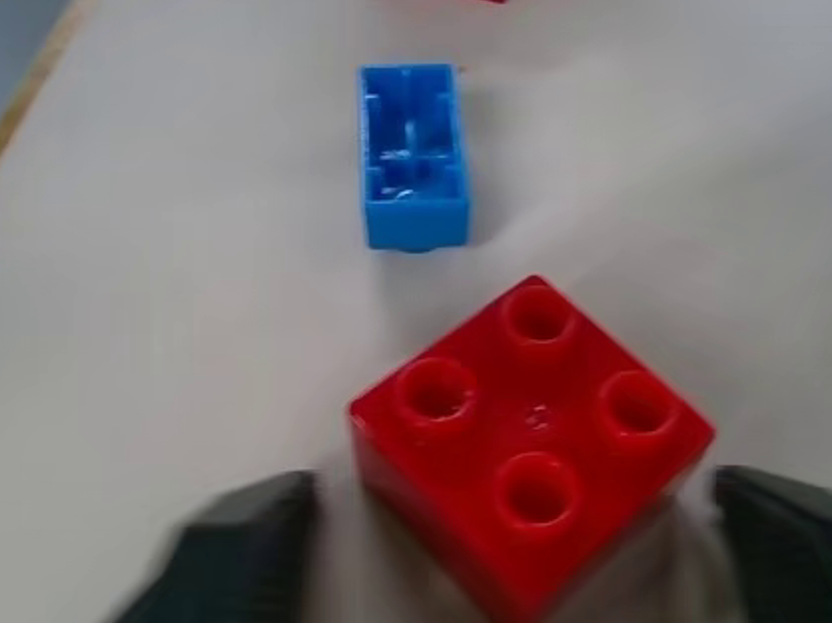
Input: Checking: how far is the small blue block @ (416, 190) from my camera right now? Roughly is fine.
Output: 12 centimetres
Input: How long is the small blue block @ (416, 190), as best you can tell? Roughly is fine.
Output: 3 centimetres
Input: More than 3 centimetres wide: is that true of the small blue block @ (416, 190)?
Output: no
